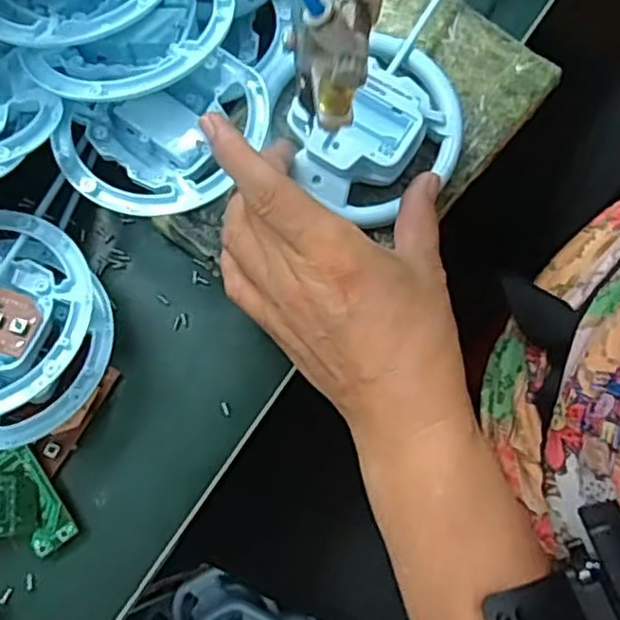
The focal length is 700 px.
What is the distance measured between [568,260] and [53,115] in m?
0.312

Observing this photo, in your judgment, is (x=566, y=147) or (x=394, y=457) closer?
(x=394, y=457)

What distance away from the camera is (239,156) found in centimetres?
28.2

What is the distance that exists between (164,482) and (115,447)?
30mm

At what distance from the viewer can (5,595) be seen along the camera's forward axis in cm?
33.0

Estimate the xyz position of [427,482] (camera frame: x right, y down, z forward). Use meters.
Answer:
(0.044, 0.065, 0.277)

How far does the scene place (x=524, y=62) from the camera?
1.233 feet

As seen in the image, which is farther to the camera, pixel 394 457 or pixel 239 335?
pixel 239 335

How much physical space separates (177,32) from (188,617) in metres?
0.602

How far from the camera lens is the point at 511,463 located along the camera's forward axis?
1.381 ft

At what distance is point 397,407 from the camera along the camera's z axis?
0.285m

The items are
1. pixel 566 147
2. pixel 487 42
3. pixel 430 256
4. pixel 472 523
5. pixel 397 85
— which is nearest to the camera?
pixel 472 523

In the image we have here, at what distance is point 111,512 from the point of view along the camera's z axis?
0.342m

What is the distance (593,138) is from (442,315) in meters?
0.315

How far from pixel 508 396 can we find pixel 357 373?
16.9 centimetres

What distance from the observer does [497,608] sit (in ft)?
0.873

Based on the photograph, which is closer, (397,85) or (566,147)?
(397,85)

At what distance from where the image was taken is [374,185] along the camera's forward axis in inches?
13.78

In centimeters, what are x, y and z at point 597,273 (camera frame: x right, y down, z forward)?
(16.4, -2.3, 41.2)

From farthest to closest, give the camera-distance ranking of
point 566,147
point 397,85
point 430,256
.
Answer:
point 566,147, point 397,85, point 430,256

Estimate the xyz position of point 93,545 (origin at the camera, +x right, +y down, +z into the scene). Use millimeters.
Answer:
(-105, 112, 339)

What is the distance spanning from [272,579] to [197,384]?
236 millimetres

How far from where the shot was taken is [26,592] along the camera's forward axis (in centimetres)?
33.3
